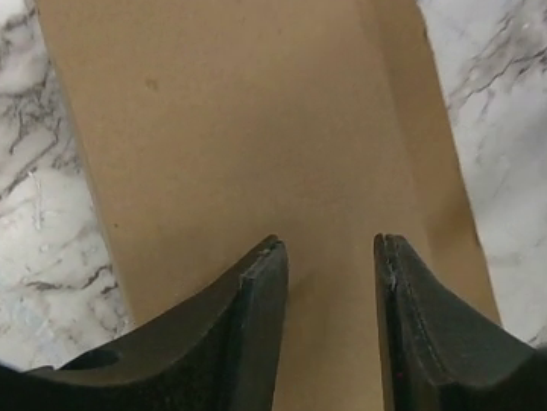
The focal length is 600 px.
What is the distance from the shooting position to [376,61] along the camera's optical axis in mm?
181

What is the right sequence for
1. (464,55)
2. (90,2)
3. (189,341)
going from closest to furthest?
(189,341) → (90,2) → (464,55)

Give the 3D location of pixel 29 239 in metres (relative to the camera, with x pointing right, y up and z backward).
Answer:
(-0.081, -0.011, -0.214)

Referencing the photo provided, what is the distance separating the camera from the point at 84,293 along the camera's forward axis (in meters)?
0.218

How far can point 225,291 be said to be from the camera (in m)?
0.106

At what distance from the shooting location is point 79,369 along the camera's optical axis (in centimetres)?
7.8

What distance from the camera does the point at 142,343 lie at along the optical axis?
0.086 metres

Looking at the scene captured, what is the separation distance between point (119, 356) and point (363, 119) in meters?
0.120

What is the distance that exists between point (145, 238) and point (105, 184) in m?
0.018

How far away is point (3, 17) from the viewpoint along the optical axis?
21.1 cm

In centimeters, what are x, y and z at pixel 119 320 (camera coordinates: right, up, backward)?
(-5.3, -4.0, -22.1)

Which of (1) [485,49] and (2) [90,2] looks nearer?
(2) [90,2]

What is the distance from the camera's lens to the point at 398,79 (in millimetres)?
240

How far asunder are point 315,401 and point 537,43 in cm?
18.7

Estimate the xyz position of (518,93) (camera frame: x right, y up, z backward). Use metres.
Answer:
(0.110, 0.050, -0.254)

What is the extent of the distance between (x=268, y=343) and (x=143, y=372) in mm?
49

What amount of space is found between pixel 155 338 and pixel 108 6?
0.355 feet

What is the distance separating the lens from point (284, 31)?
17.3cm

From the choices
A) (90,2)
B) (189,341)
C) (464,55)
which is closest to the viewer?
(189,341)

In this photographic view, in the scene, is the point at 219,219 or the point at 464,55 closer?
the point at 219,219

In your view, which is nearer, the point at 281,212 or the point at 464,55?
the point at 281,212

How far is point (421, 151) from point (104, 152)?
13.2 cm

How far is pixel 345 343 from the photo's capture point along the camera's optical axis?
0.593 ft
